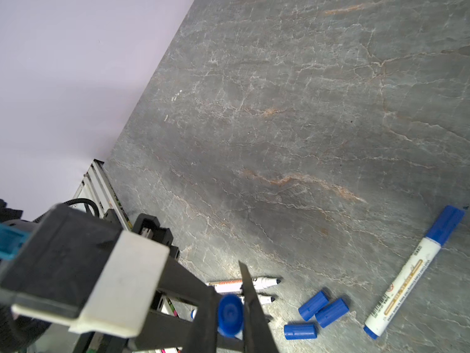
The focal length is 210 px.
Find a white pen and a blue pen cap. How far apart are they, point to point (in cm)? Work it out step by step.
White pen: at (231, 285), depth ≈ 29.8 cm
Blue pen cap: at (450, 217), depth ≈ 18.9 cm
Offset in the image plane ≈ 22.5 cm
Depth offset = 29.8 − 18.9 = 10.9 cm
Straight-line distance = √(offset in the image plane² + depth offset²) = √(22.5² + 10.9²) = 25.0 cm
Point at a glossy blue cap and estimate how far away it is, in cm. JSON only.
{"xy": [229, 306], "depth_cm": 8.0}
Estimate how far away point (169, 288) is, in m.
0.14
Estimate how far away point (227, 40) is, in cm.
44.4
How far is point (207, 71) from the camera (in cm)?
45.7
